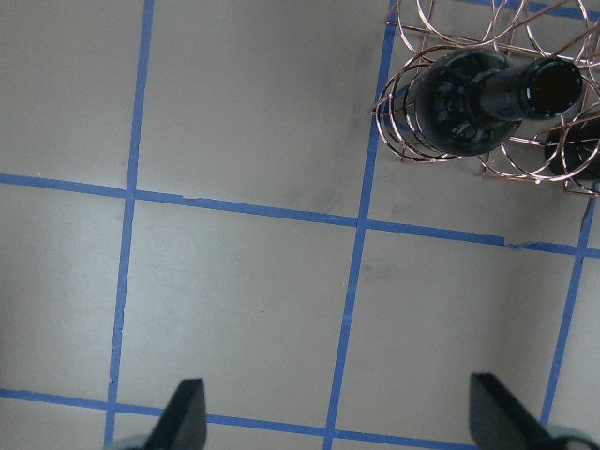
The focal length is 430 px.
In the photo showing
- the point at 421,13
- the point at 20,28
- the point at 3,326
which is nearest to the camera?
the point at 421,13

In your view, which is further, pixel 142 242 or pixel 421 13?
pixel 142 242

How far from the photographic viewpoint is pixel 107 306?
18.37 inches

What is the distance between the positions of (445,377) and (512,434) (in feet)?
1.292

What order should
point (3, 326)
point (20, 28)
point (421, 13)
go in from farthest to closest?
point (3, 326) → point (20, 28) → point (421, 13)

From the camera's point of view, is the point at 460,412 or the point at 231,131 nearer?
the point at 231,131

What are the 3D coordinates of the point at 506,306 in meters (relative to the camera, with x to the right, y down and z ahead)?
(0.218, 0.091, 0.469)

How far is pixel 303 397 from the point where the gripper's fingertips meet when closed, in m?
0.348

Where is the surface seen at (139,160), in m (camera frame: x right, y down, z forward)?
(-0.172, -0.064, 0.448)

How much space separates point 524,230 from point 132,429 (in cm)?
48.2

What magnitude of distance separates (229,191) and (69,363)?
260 mm

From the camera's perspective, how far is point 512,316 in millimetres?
471

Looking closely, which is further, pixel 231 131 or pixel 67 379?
pixel 67 379

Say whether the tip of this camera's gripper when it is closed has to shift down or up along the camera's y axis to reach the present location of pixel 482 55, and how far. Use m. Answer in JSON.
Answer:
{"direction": "up", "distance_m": 0.167}

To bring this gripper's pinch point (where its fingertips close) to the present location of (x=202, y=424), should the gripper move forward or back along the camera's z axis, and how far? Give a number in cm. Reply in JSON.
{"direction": "back", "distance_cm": 2.0}

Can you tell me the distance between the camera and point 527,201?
45.6 cm

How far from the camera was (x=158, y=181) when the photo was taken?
17.76 inches

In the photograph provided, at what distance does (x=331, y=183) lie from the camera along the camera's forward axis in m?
0.453

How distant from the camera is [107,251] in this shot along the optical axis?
459 mm

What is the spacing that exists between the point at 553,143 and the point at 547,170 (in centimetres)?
3.1

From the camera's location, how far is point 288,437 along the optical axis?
48.6cm

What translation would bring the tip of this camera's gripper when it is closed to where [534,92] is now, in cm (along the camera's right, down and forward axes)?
(9.6, -12.1, 4.2)

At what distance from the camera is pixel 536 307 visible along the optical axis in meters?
0.470

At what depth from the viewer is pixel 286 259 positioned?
0.462 meters

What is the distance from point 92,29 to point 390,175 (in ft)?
1.101

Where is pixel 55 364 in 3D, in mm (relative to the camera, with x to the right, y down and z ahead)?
(-274, 156, 474)

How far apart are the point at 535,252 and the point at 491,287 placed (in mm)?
59
